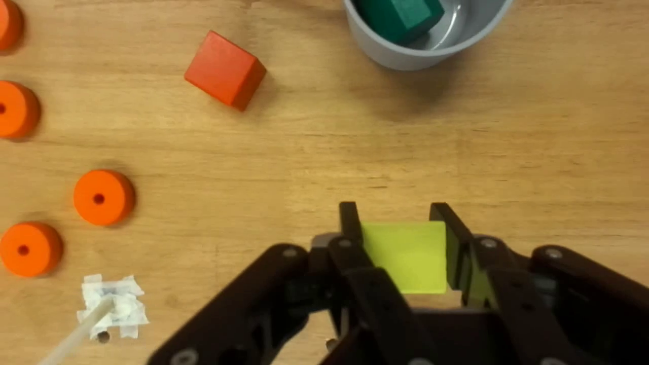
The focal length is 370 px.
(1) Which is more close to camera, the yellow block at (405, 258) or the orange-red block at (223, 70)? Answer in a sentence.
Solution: In this photo, of the yellow block at (405, 258) and the orange-red block at (223, 70), the one closer to the camera is the yellow block.
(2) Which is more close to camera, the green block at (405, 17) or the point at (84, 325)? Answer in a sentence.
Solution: In this photo, of the green block at (405, 17) and the point at (84, 325), the one closer to the camera is the green block at (405, 17).
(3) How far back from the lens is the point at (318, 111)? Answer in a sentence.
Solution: The z-distance from the camera to the point at (318, 111) is 24.3 centimetres.
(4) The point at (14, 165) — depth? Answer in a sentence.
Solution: By my estimate, the point at (14, 165) is 25.3 centimetres from the camera.
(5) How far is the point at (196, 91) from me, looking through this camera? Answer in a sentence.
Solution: In camera coordinates, the point at (196, 91) has a depth of 24.5 centimetres.
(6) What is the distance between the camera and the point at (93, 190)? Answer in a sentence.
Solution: The point at (93, 190) is at a depth of 24.2 centimetres.
